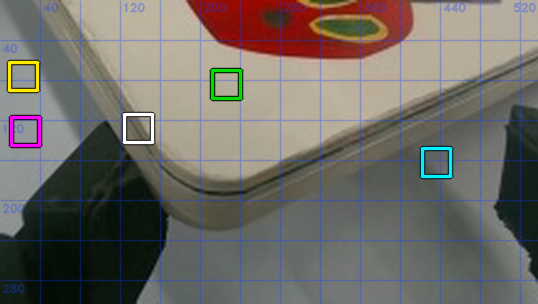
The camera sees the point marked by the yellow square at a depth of 6.9 inches.
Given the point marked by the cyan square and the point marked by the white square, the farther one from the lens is the point marked by the cyan square.
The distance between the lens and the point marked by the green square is 3.2 inches.
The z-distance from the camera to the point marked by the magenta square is 6.5 inches.
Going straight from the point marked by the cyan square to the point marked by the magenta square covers 4.8 inches.
